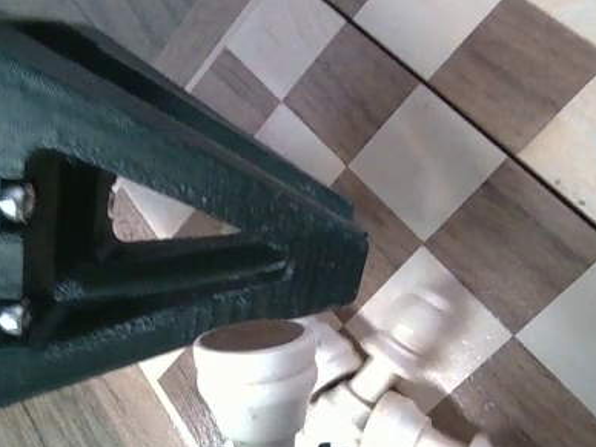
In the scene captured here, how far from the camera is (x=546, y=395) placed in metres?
0.13

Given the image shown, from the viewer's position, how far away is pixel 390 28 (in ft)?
0.55

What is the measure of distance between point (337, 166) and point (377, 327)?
4.5 centimetres

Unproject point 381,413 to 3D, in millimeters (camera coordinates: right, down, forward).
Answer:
(19, 44, 138)

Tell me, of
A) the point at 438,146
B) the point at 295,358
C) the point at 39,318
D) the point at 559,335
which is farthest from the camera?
the point at 438,146

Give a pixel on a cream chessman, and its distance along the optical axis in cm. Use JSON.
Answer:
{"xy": [252, 363], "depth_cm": 7.8}

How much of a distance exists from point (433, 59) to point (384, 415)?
0.297 feet

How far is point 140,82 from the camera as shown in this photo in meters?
0.13

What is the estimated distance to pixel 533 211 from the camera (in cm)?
14.1

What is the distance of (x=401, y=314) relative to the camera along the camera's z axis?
15.2 cm

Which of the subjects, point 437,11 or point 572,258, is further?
point 437,11

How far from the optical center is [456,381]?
0.467ft

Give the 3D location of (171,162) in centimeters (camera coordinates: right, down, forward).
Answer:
(-2.1, -1.0, 9.8)

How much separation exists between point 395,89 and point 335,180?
0.03m

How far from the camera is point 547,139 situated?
0.468 ft

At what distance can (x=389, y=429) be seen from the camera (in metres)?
0.14

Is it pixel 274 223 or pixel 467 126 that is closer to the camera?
pixel 274 223
